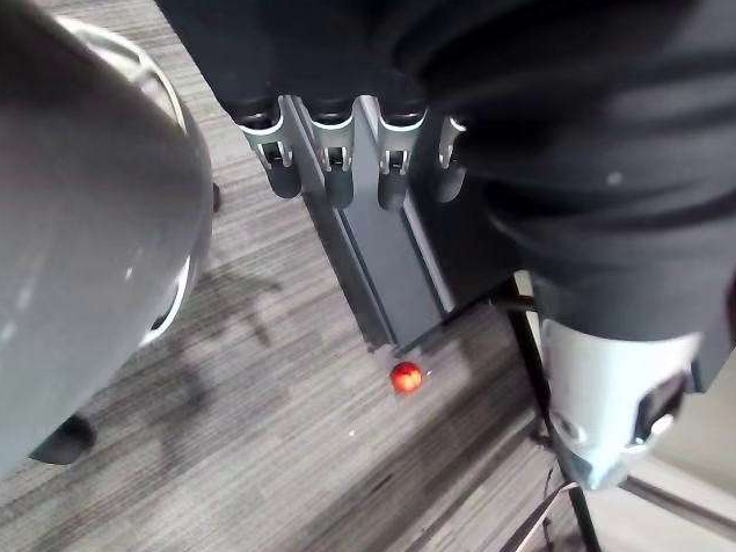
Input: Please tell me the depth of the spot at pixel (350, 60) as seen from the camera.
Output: 7.9 cm.
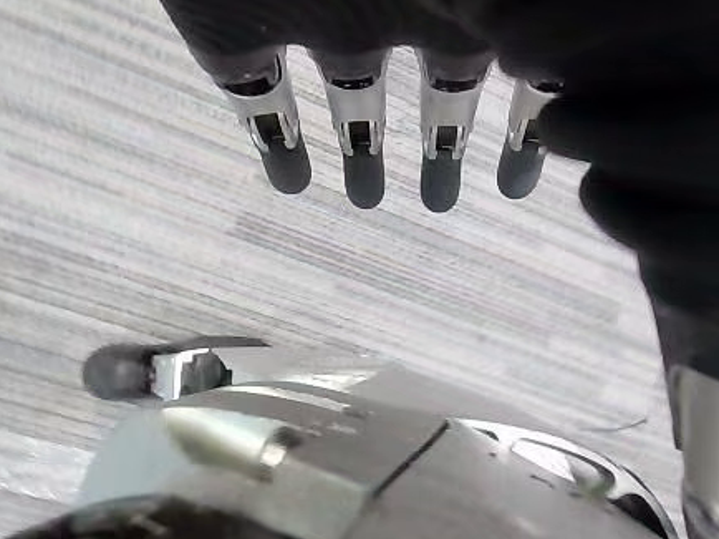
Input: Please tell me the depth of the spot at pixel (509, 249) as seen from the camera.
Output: 61.1 cm.
